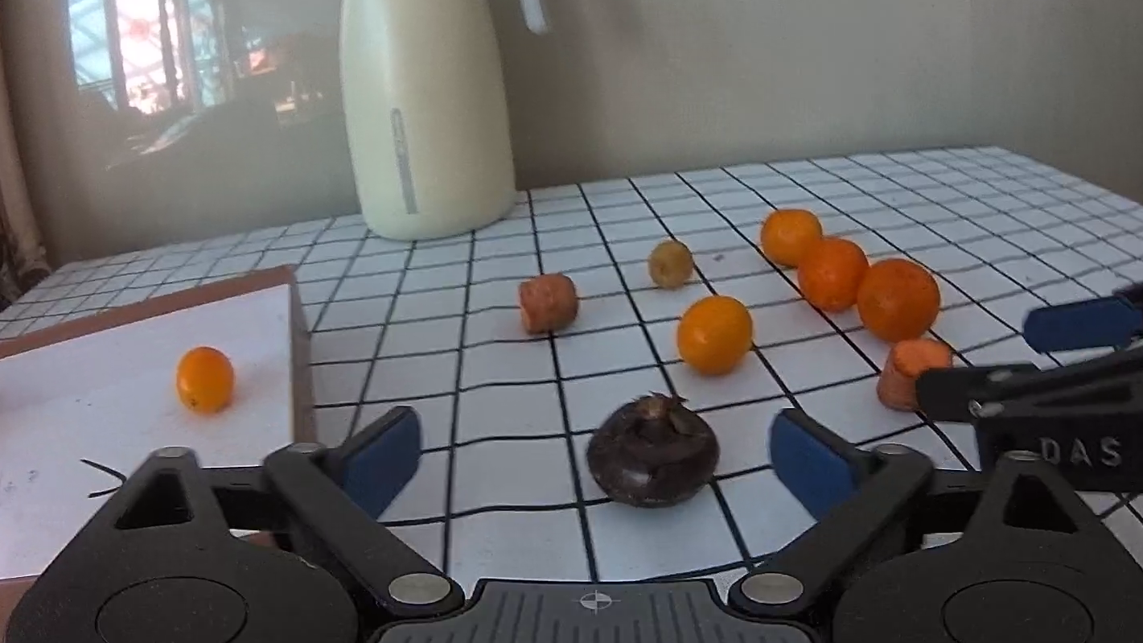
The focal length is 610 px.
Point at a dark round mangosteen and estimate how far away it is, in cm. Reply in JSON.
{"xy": [652, 453], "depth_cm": 18.8}
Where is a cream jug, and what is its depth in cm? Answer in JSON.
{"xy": [425, 100], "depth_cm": 41.3}
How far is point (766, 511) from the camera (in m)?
0.185
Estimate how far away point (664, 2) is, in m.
0.544
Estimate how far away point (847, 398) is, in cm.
23.5
